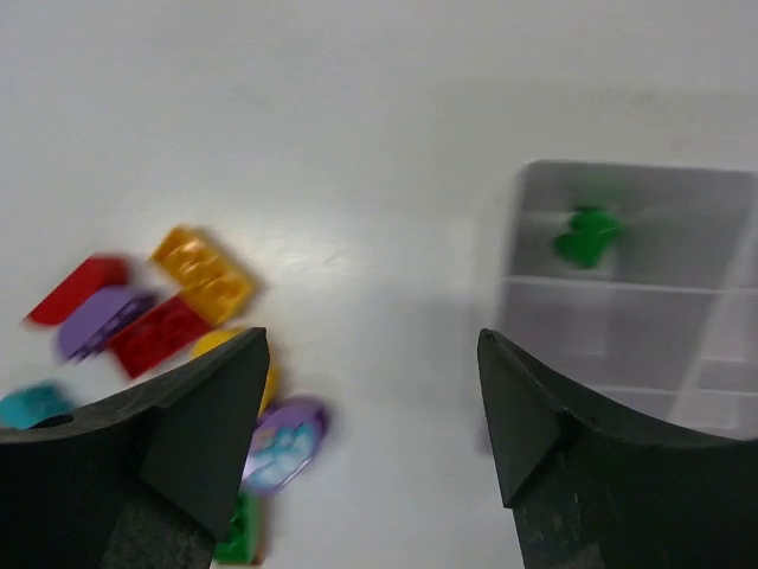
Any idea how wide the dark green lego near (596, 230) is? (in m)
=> 0.028
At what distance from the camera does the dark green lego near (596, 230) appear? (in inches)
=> 11.0
